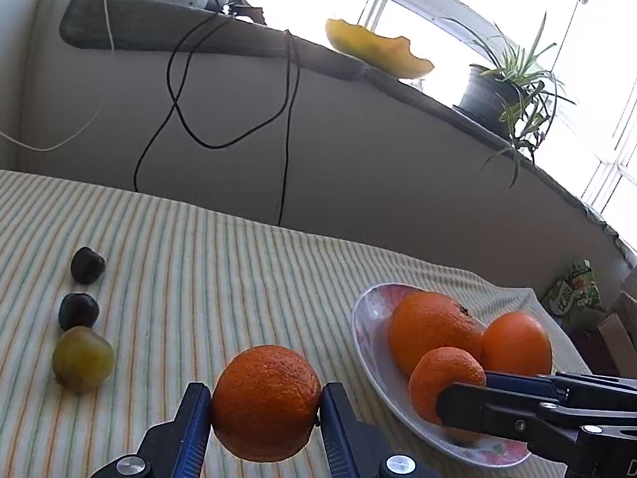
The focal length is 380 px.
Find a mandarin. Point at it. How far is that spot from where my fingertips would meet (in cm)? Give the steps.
Where the fingertips would meet: at (264, 394), depth ≈ 13.1 cm
Mandarin: at (264, 379), depth ≈ 10.9 cm
Ahead = object depth - fingertip depth = 10.9 - 13.1 = -2.2 cm
Right of the fingertips ≈ 0.0 cm
Down from the fingertips ≈ -1.0 cm
Distance = √(ahead² + right² + down²) = √((-2.2)² + 0.0² + (-1.0)²) = 2.4 cm
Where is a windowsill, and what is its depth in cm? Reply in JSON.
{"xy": [333, 59], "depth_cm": 44.0}
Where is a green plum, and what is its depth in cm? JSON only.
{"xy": [83, 359], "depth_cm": 16.9}
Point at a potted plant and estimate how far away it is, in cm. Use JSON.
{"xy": [513, 89], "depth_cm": 45.4}
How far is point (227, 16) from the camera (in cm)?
39.6
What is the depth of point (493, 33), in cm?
100.7
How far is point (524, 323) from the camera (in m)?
0.234
